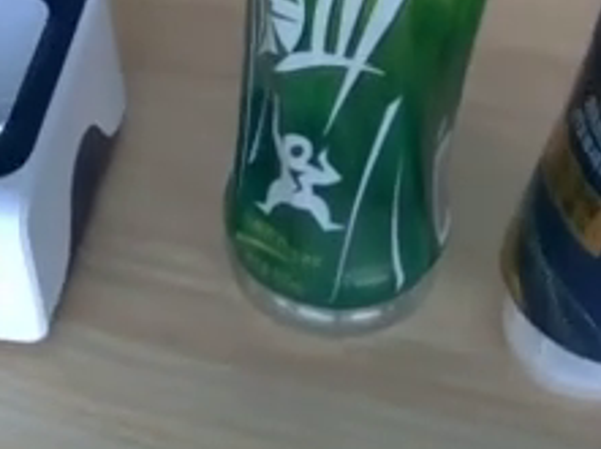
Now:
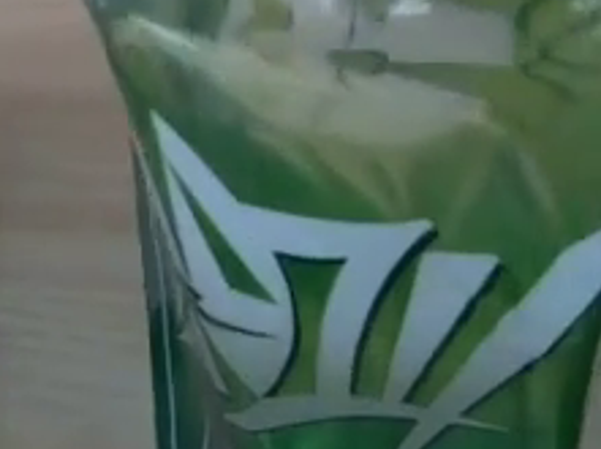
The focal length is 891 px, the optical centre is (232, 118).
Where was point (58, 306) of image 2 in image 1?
[173, 113]
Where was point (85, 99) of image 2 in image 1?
out of view
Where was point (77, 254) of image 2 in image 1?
[187, 86]
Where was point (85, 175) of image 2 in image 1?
[196, 43]
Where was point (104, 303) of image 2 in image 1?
[202, 115]
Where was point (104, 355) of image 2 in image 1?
[200, 141]
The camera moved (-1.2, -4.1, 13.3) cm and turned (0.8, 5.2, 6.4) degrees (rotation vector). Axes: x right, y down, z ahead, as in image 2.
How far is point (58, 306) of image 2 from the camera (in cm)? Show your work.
Match in image 1: (173, 113)
Lens distortion: small
With the camera's turn undone = (173, 113) rotated by (-0.8, -5.2, -6.4) degrees = (92, 137)
Disparity in y = 137 - 306 = -169 px
Pixels from centre = 137 - 118 = 19 px
Depth = (focal length * move down - pixels from centre * move ahead) / disparity = (891 * (-4.1) - 19 * 13.3) / (-169) = (-3653.1 - 252.7) / (-169) = -3905.8 / (-169) = 23.1 cm
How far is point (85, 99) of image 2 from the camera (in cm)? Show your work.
Match in image 1: out of view, so can't triangulate
Depth by eye ~ 29.0 cm
